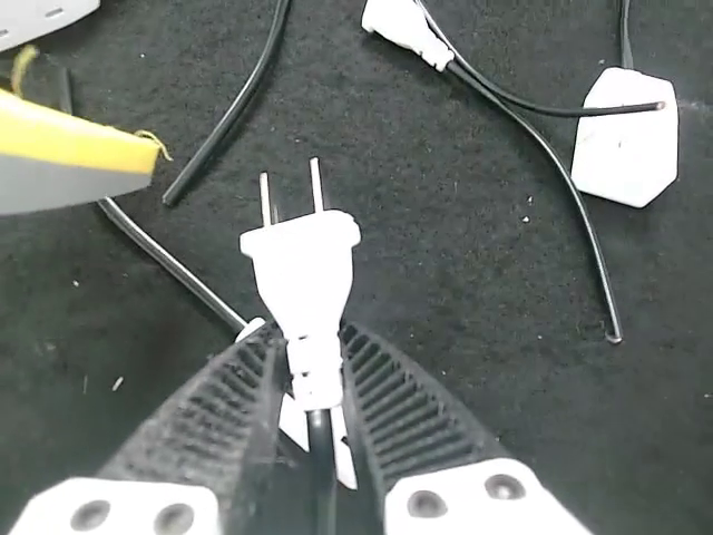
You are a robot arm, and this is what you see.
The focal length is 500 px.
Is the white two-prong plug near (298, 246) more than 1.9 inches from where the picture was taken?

Yes.

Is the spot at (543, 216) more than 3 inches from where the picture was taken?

Yes.

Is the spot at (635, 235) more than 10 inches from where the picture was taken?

No.

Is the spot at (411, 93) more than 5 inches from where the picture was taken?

Yes.

